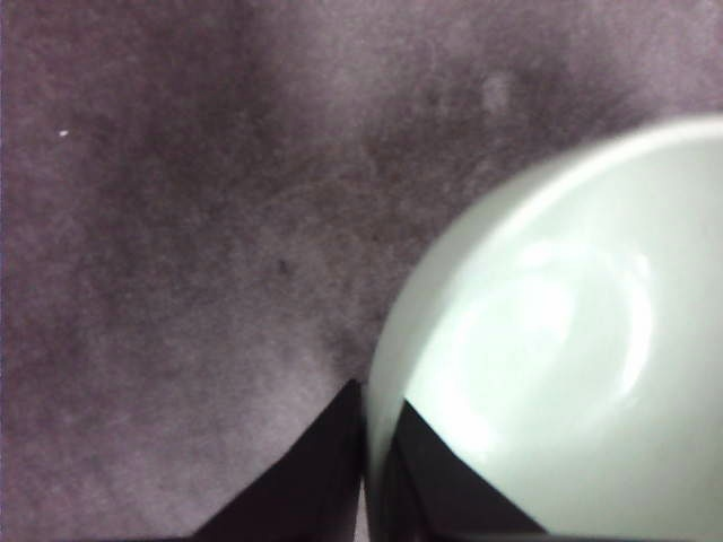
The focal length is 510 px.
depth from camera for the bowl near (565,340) 152 mm or so.
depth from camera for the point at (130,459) 140 mm or so.
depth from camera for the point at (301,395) 152 mm or so.
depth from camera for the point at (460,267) 120 mm or so.
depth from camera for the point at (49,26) 127 mm or so.
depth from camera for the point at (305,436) 94 mm or so.
